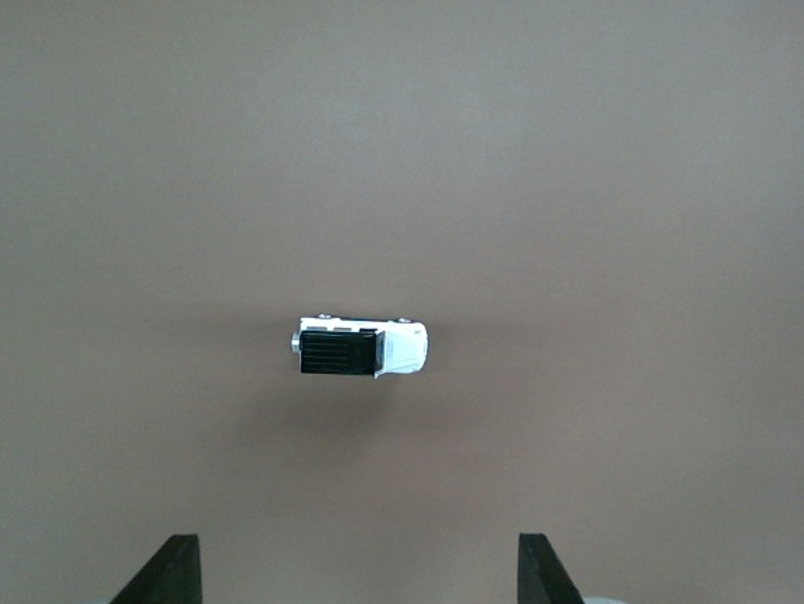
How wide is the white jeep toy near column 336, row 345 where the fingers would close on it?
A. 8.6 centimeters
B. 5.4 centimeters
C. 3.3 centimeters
B
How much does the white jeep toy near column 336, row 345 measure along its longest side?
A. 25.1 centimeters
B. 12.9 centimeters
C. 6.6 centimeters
B
